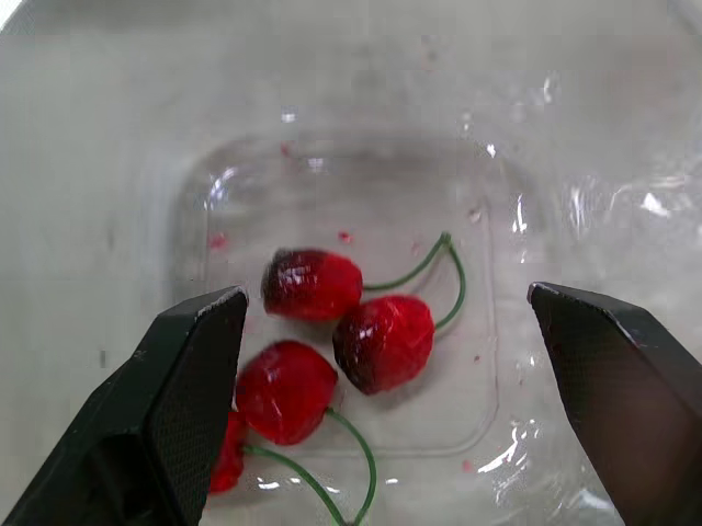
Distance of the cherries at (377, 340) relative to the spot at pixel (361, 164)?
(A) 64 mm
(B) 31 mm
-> A
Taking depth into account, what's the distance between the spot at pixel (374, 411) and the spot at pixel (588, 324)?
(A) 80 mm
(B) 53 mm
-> A
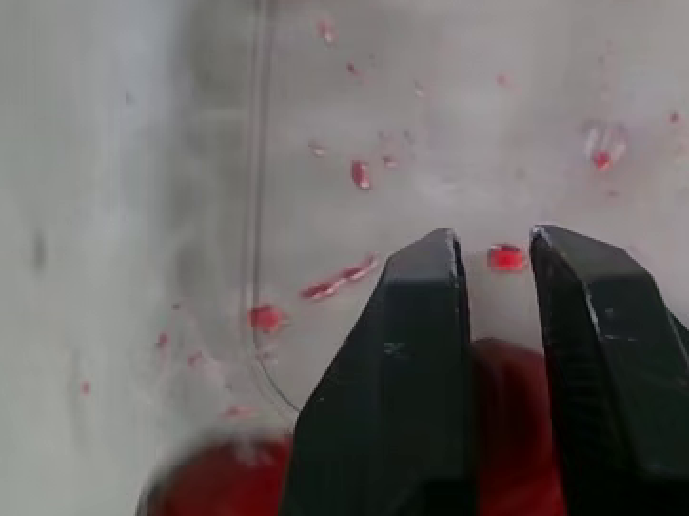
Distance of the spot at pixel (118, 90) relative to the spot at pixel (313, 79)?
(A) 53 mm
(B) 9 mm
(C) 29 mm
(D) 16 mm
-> C
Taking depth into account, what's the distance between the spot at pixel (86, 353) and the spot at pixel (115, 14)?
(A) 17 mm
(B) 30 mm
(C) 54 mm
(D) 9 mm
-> C
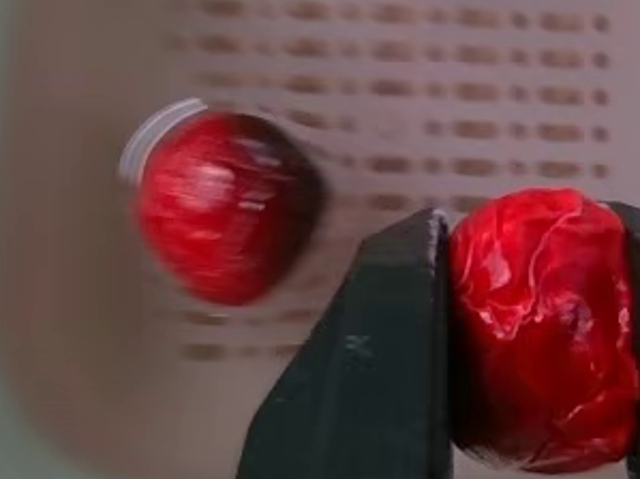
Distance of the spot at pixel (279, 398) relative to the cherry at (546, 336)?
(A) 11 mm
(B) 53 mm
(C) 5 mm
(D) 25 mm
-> D
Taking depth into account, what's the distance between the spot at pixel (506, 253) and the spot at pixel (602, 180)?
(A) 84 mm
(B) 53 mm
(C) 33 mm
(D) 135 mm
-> A
